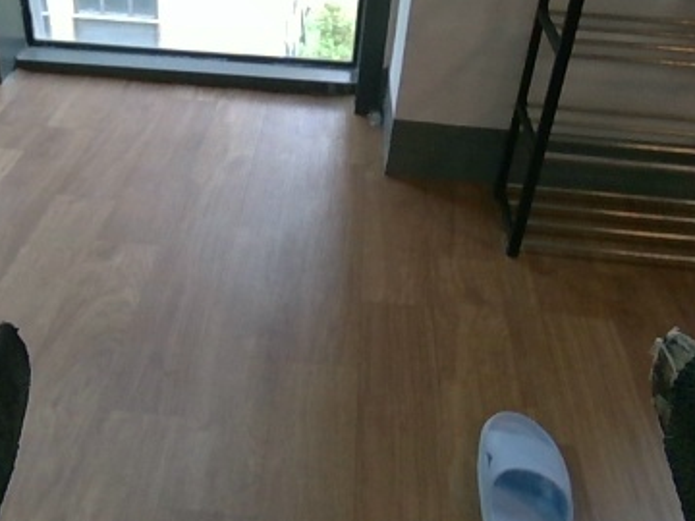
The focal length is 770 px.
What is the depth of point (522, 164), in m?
1.30
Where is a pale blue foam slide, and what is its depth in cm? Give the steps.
Position in the image: (524, 477)
Endpoints: (483, 517), (572, 517)
Span in pixels = 572 − 483 = 89 px
Real span ≈ 8.3 cm
Depth = focal length × real span ÷ span in pixels = 770 × 8.3 ÷ 89 = 71.8 cm
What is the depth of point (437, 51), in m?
1.27
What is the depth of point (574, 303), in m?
1.01
